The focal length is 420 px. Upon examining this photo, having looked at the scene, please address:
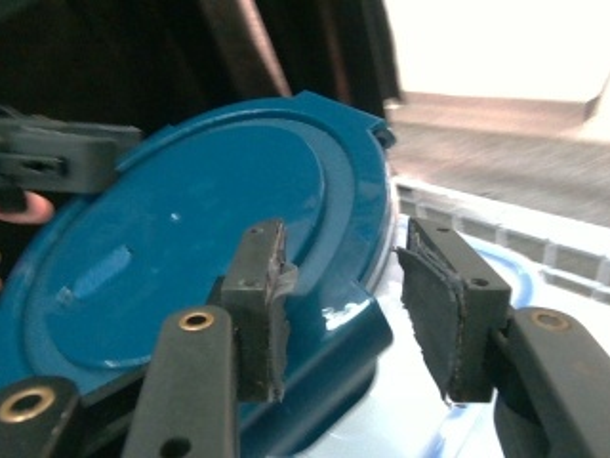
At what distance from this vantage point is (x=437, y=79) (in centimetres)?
179.7

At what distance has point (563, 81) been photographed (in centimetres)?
150.7

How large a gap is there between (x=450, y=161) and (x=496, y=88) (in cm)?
38.5

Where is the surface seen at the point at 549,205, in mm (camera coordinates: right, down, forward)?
(786, -77, 1313)

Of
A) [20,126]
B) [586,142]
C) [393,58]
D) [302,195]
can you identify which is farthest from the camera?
[393,58]

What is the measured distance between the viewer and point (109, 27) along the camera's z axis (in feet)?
3.362

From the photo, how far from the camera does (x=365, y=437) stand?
388mm

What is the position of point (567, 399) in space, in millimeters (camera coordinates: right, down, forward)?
(33, 21, 51)

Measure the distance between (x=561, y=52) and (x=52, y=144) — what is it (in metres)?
1.736

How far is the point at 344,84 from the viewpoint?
155.8 cm

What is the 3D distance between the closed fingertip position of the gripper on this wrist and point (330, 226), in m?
0.015

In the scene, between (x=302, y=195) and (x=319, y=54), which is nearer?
(x=302, y=195)

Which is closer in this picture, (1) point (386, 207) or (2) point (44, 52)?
(1) point (386, 207)

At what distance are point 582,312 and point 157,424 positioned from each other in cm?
47.4

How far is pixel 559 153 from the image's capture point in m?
1.437

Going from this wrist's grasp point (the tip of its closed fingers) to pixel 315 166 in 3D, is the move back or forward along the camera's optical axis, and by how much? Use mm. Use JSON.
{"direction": "forward", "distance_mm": 46}

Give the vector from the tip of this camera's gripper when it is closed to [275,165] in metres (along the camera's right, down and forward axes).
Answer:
(-0.022, -0.033, 0.058)

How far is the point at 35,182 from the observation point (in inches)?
6.92

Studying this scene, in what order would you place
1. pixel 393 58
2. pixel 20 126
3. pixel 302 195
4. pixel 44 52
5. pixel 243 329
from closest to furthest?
pixel 243 329 → pixel 302 195 → pixel 20 126 → pixel 44 52 → pixel 393 58

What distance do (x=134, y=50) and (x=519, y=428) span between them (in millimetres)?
1255

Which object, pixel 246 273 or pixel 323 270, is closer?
pixel 246 273

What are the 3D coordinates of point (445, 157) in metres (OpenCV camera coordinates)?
(0.552, -0.282, 1.623)

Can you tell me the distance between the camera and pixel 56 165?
0.170m

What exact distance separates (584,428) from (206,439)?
0.043 meters

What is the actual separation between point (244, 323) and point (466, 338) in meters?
0.039

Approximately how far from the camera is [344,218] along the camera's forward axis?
0.125 metres

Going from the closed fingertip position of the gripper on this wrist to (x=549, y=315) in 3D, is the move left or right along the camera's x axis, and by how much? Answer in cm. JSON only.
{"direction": "right", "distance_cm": 3.1}
